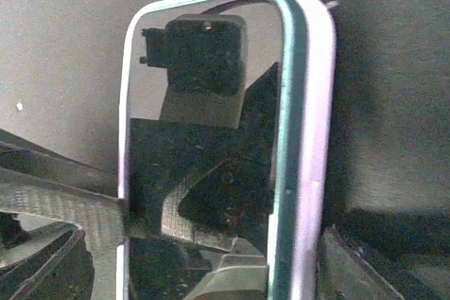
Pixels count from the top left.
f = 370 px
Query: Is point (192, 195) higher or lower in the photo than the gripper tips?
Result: higher
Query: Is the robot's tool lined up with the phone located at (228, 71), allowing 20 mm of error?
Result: no
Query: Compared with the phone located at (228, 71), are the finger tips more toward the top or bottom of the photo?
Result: bottom
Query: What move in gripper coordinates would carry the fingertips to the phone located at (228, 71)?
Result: 5 mm to the right, then 40 mm up, then 23 mm forward
